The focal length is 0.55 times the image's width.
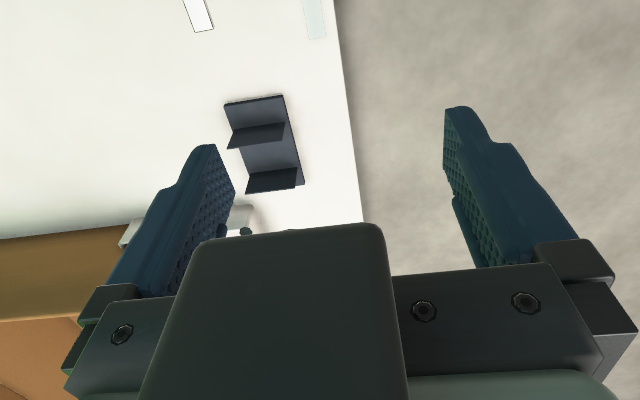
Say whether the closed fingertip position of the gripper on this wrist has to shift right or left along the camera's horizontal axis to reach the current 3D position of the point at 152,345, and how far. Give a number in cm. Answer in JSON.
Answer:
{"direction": "left", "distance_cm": 3.8}

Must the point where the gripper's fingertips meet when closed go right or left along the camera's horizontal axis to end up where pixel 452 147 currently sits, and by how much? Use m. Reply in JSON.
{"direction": "right", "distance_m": 0.045}

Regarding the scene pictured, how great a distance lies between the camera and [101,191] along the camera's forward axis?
0.726 metres

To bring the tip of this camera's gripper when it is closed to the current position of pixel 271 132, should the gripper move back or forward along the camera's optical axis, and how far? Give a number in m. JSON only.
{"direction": "forward", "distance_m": 0.424}

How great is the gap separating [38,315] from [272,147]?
49.7 cm

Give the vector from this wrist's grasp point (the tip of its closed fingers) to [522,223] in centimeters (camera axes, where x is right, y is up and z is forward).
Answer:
(4.6, -2.6, -6.7)

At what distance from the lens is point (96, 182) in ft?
2.333

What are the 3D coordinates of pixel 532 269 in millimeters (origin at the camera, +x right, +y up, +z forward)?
(41, -13, 69)

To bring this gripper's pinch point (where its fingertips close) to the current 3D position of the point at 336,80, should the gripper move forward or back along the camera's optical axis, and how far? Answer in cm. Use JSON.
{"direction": "forward", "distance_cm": 41.1}

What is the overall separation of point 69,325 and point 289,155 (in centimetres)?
84.6

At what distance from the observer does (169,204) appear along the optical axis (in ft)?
0.406

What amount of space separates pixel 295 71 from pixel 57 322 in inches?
36.90

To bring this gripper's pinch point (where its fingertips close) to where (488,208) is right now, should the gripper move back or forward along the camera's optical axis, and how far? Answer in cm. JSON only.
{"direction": "back", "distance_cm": 5.9}

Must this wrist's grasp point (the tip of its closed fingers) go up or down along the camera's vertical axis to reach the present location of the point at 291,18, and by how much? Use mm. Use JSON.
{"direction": "up", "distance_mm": 237}

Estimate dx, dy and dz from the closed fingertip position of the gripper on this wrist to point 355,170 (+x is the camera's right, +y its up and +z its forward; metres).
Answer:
(0.062, 0.035, 0.522)

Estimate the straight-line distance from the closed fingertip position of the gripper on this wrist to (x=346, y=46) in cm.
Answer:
46.8

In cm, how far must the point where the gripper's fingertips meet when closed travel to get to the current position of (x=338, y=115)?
46.7

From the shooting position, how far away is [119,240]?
742 mm

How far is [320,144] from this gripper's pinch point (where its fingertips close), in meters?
0.493

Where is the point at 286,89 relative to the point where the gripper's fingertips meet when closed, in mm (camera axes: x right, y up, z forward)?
(-58, 157, 422)
